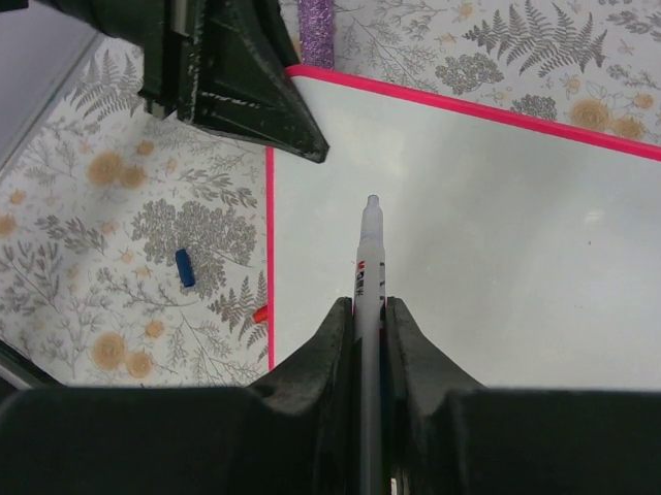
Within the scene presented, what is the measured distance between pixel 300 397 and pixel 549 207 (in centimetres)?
21.4

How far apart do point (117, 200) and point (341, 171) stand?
1.226 feet

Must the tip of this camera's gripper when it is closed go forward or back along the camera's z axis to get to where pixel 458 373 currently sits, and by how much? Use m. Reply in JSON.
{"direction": "back", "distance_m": 0.070}

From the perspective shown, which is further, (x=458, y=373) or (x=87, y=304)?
(x=87, y=304)

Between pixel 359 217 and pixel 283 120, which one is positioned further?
pixel 359 217

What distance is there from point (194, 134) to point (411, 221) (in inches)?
14.45

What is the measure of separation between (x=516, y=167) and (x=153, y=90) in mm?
199

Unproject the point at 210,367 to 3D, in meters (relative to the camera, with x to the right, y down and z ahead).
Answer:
(-0.123, 0.125, 0.474)

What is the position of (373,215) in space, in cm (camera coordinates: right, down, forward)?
(1.6, -1.2, 16.8)

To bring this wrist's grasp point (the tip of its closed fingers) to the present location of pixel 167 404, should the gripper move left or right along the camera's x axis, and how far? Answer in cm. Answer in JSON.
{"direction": "left", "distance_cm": 2.5}

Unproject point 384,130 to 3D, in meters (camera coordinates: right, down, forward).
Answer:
(0.031, -0.067, 0.255)

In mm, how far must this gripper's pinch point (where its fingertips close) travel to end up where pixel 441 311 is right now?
169

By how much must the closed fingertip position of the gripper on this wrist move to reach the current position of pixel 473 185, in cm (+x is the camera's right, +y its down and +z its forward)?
(6.8, -5.6, 9.9)

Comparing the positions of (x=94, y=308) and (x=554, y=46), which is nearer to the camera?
(x=554, y=46)

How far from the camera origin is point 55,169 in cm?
58.4

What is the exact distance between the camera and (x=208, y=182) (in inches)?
20.92

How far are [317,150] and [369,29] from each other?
1.114ft

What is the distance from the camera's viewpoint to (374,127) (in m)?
0.26

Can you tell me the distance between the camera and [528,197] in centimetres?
23.8

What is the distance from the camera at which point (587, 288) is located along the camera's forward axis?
9.79 inches

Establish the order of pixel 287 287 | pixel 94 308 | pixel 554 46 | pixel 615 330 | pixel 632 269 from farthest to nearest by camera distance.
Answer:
pixel 94 308 > pixel 554 46 > pixel 287 287 > pixel 615 330 > pixel 632 269

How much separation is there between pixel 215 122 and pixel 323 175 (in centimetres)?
7.2

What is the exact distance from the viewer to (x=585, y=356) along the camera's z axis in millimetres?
270

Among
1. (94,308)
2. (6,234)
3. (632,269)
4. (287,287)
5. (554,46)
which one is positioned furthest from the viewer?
(6,234)

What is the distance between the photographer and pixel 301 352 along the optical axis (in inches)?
3.69

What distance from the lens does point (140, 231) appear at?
1.751ft

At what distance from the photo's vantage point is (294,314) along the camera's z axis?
364 millimetres
